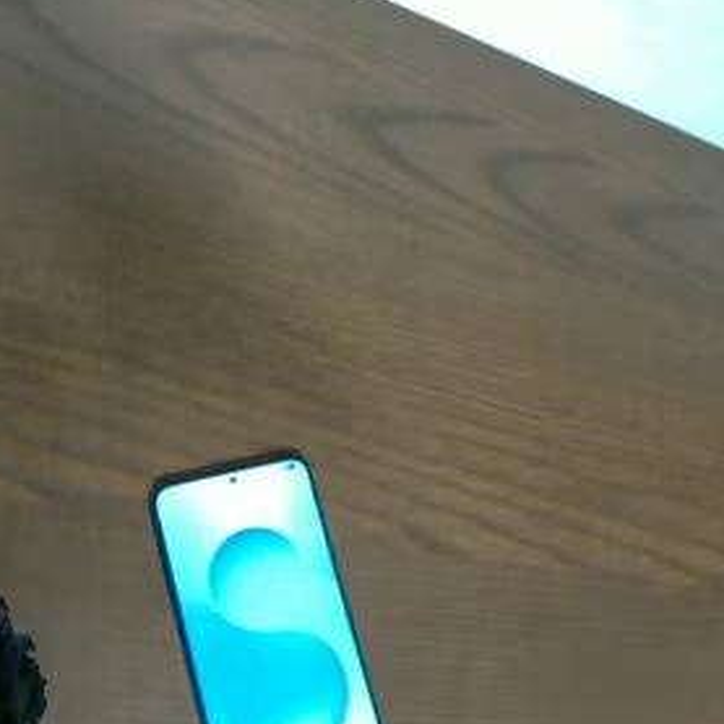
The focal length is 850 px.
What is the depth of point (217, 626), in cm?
36.3
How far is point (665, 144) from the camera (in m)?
0.647
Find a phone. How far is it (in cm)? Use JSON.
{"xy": [282, 686], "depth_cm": 36.6}
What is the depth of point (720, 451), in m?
0.563
